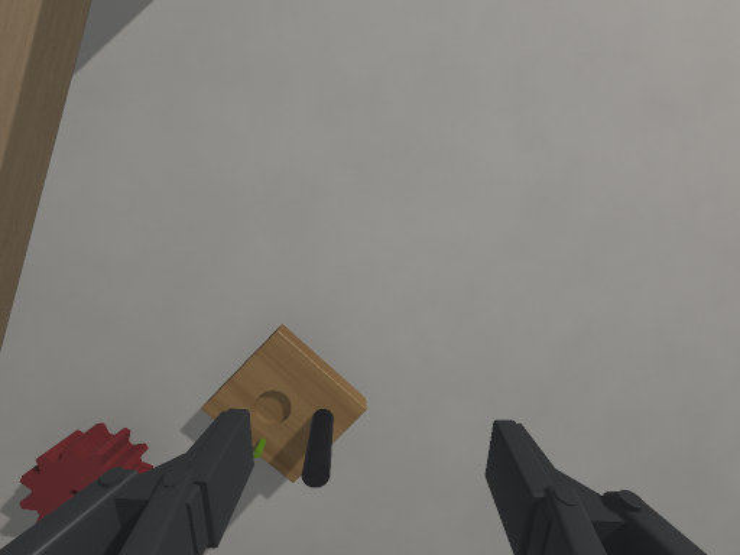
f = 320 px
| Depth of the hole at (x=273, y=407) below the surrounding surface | 0.4 cm |
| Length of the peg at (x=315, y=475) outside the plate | 4.2 cm |
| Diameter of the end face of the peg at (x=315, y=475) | 1.2 cm |
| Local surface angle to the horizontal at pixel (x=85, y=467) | 1° |
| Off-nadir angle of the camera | 8° |
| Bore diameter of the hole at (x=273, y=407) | 2.0 cm |
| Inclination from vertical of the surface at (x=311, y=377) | 90° |
